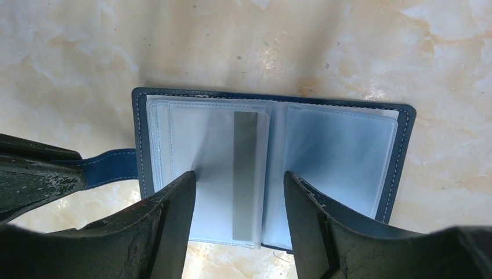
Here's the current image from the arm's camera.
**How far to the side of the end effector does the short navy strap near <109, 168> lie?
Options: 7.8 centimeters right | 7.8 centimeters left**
7.8 centimeters left

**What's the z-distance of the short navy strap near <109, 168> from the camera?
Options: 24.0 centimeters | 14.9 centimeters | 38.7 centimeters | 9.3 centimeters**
14.9 centimeters

